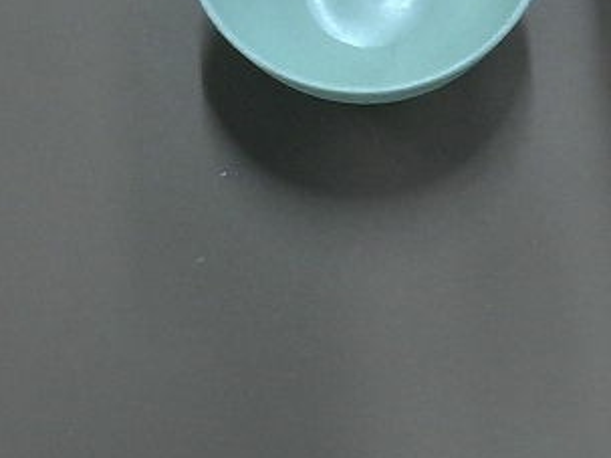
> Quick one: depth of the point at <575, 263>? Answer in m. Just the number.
0.365
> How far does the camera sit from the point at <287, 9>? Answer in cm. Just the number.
38.2
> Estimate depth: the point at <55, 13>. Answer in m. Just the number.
0.410
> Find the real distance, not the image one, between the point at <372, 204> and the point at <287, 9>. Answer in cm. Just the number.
8.5
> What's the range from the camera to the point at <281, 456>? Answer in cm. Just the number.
36.1
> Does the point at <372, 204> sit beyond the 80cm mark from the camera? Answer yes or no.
No
